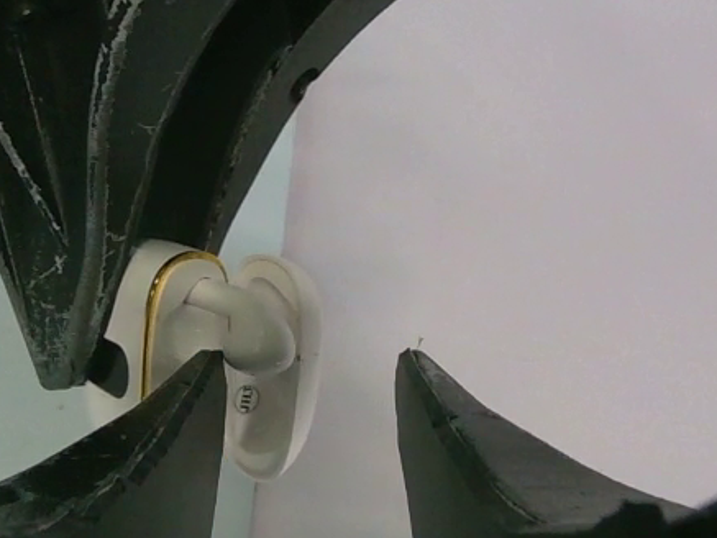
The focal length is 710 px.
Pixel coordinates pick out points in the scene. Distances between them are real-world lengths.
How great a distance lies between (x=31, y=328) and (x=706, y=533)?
147mm

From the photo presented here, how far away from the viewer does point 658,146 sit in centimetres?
60.5

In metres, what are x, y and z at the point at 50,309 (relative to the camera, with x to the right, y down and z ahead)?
(-0.067, 0.009, 0.149)

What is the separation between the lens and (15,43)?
135mm

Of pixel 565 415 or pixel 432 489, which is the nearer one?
pixel 432 489

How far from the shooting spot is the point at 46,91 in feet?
0.449

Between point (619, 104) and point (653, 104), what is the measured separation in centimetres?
2.7

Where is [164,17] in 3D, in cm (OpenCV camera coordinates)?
(-3.1, -4.0, 11.1)

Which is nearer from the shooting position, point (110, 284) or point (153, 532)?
point (153, 532)

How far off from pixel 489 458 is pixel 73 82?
0.103 m

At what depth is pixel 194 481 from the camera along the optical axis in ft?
0.346

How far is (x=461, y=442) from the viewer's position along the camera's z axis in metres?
0.093

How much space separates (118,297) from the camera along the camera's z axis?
147 mm

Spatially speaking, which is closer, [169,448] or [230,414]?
[169,448]

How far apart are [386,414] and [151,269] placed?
0.547 meters

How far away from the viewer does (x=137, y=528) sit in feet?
0.237

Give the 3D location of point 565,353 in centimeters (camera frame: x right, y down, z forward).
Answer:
(17.2, 7.1, 60.3)

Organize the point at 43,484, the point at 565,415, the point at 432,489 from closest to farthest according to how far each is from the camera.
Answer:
1. the point at 43,484
2. the point at 432,489
3. the point at 565,415

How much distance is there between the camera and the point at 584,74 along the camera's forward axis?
2.125 feet

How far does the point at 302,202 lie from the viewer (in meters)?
0.758

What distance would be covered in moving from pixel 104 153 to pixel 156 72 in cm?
1.7

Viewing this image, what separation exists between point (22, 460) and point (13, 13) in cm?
42.3

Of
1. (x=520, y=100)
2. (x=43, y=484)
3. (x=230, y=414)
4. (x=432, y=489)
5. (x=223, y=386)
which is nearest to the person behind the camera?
(x=43, y=484)
